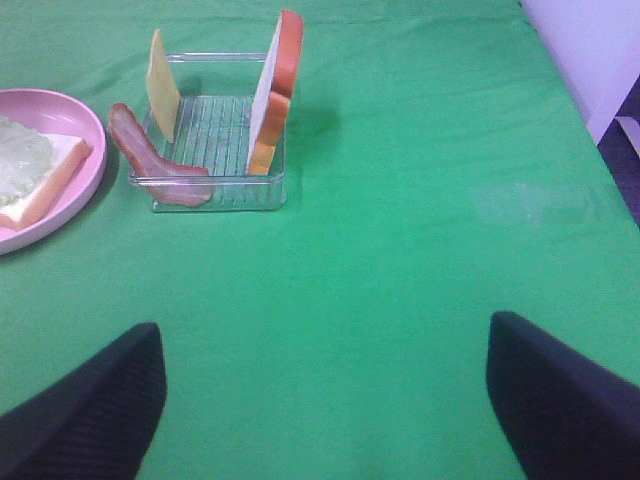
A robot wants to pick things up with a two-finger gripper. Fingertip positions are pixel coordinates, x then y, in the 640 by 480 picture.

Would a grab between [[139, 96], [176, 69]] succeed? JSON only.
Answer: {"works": false, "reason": "slips"}

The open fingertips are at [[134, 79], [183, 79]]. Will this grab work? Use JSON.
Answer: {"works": true}

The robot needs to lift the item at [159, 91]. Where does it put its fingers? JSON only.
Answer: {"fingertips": [[131, 79], [185, 85]]}

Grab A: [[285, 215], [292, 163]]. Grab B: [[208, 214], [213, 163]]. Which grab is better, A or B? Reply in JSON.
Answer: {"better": "B", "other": "off_balance"}

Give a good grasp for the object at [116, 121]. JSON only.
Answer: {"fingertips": [[207, 208], [211, 168]]}

